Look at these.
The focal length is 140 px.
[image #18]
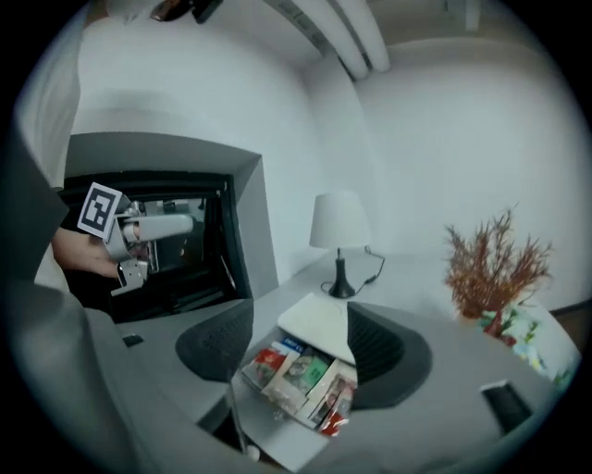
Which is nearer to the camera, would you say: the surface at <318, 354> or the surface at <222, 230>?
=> surface at <318, 354>
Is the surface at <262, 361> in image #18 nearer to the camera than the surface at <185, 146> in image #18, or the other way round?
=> surface at <262, 361> in image #18
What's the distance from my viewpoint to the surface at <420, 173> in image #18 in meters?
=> 0.635
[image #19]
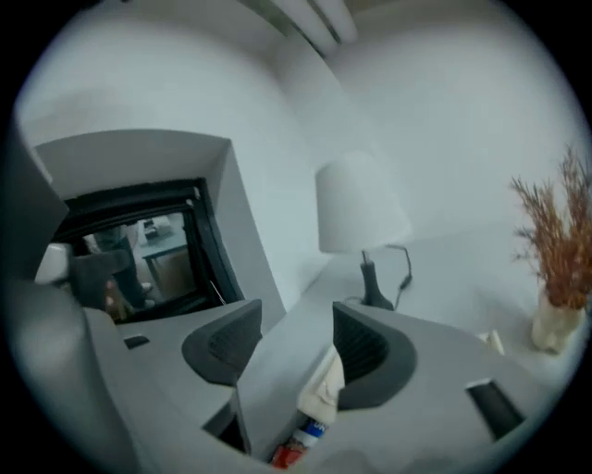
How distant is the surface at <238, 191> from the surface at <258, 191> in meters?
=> 0.067
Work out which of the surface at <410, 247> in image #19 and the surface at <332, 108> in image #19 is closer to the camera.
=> surface at <410, 247> in image #19
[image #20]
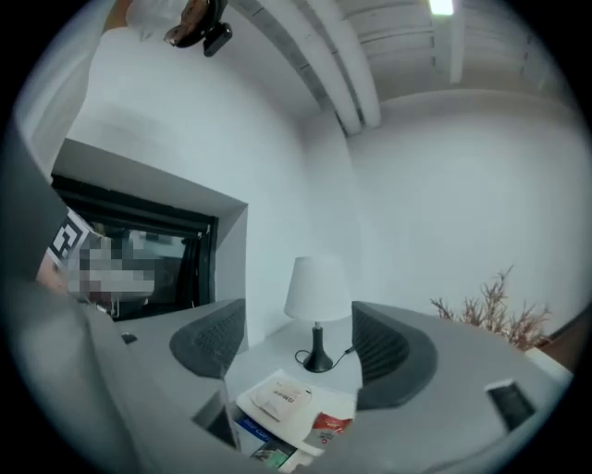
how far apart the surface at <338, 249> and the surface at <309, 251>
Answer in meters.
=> 0.210
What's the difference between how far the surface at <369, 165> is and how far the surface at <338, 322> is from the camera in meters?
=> 0.355
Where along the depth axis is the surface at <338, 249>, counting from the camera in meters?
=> 0.924
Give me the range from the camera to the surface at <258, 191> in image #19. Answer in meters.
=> 0.447
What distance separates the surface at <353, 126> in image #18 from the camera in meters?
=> 0.804
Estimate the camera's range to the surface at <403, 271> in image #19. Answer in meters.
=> 0.417
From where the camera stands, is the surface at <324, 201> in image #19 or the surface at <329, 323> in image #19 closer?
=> surface at <324, 201> in image #19
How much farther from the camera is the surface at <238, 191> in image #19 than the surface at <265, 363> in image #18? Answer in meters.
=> 0.229
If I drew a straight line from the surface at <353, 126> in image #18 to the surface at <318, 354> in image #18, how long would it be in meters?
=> 1.201
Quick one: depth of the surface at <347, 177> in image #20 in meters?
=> 0.960
